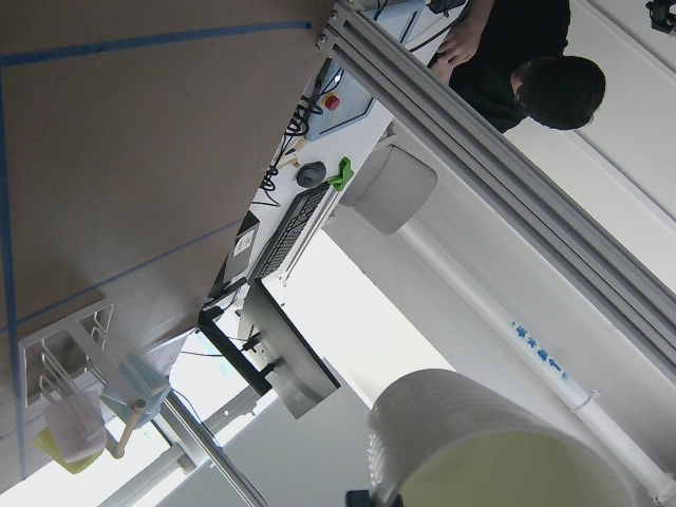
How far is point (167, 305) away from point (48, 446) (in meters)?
0.31

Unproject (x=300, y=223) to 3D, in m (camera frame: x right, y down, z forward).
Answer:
(-0.115, -0.099, 1.484)

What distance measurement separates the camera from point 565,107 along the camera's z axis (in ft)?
4.34

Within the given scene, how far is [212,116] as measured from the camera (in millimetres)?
583

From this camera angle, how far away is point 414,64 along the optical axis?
557 millimetres

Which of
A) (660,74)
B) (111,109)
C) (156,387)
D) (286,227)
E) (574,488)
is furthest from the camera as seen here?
(660,74)

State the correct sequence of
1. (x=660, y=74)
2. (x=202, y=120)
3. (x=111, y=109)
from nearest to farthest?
(x=111, y=109) → (x=202, y=120) → (x=660, y=74)

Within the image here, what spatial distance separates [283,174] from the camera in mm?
1151

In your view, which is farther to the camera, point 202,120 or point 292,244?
point 292,244

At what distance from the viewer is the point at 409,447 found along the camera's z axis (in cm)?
17.6

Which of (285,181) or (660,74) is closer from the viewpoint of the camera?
(285,181)

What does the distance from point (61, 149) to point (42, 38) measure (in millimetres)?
119

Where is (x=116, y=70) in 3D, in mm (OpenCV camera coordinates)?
(-193, -162, 427)

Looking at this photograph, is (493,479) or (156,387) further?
(156,387)

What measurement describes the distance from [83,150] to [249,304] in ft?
2.59

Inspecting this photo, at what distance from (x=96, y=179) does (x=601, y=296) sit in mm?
556

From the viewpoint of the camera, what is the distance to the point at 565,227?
0.52 m

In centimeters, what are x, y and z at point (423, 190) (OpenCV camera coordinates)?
(37.5, -29.1, 217.7)

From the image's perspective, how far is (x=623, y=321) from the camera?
52.9 cm

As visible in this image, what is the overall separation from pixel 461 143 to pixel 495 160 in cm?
4.3

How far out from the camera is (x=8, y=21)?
328 mm

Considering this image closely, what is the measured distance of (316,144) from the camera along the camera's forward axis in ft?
3.77

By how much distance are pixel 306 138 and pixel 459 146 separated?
0.53 meters
